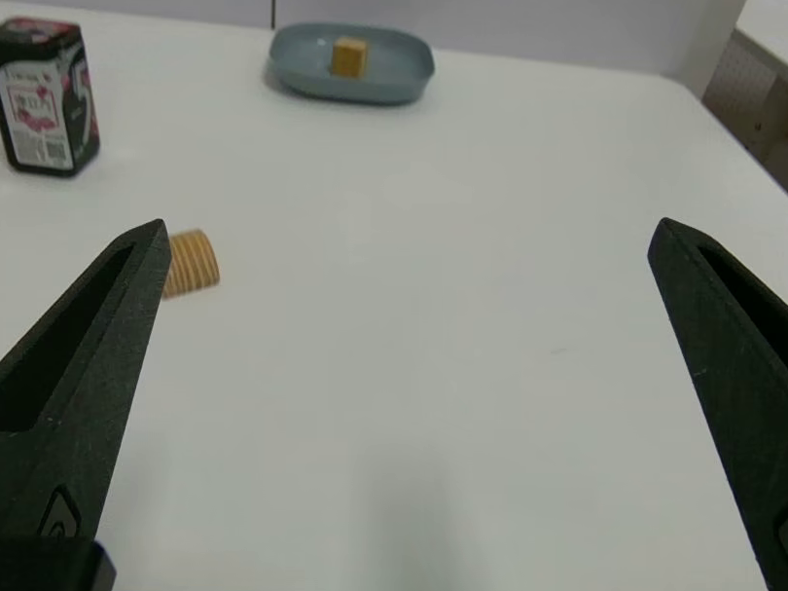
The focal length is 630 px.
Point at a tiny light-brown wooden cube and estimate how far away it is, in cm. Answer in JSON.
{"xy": [350, 50], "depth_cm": 51.6}
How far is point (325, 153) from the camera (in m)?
0.429
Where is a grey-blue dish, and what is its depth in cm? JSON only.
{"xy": [303, 45], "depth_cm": 55.8}
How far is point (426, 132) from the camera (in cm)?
46.9
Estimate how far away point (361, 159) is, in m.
0.426
